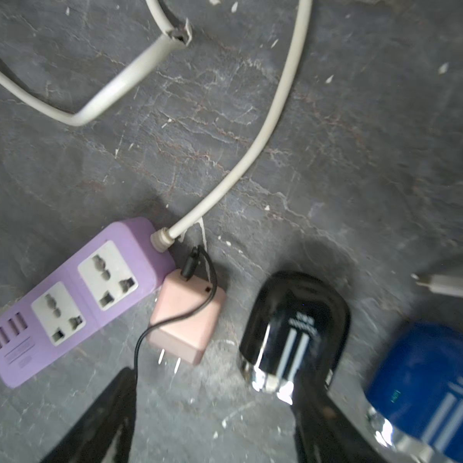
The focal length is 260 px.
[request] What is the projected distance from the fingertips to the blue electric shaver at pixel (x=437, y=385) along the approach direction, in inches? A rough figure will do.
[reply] Looks like 1 inch.
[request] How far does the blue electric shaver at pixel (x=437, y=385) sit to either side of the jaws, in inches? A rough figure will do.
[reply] From here, 4 inches right.
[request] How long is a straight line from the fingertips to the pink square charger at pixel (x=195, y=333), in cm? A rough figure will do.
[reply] I'd put it at 7 centimeters.
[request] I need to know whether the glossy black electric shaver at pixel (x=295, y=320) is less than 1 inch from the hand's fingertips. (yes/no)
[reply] No.
